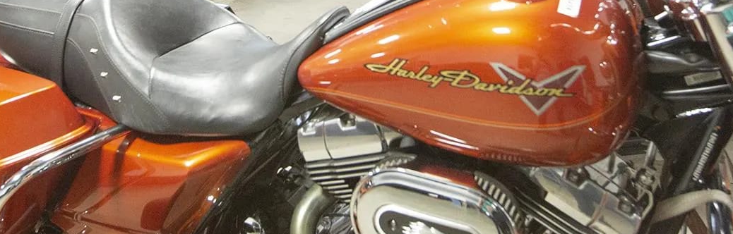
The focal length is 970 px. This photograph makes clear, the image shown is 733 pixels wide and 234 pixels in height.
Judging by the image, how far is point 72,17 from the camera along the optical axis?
166cm

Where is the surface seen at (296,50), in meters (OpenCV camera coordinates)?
(-0.11, -0.10, 1.46)

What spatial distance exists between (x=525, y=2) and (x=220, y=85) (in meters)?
0.55

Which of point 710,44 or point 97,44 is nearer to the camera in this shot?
point 710,44

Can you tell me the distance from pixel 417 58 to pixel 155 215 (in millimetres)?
591

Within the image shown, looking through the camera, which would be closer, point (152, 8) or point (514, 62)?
point (514, 62)

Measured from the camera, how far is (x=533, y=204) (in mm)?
1332

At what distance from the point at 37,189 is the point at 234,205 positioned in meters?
0.34

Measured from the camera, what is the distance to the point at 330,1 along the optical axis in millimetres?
5634

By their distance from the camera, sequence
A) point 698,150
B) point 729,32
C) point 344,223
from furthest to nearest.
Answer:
point 344,223 > point 698,150 > point 729,32

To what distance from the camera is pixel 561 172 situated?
130 centimetres

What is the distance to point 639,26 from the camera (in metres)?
1.32

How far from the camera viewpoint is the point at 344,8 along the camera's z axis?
5.06 feet

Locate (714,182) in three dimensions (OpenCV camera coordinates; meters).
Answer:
(0.50, 0.09, 1.44)

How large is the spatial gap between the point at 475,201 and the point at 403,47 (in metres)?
0.22

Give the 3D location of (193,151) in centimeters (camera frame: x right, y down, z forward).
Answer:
(-28, 6, 157)

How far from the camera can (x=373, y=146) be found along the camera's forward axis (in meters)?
1.41

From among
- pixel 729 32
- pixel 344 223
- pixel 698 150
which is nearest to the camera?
pixel 729 32

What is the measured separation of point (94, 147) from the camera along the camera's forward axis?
1.59 m

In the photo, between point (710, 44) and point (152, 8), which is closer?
point (710, 44)

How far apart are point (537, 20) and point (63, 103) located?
2.79 feet

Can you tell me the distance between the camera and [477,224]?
1.30 m

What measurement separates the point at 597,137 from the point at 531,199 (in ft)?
0.47
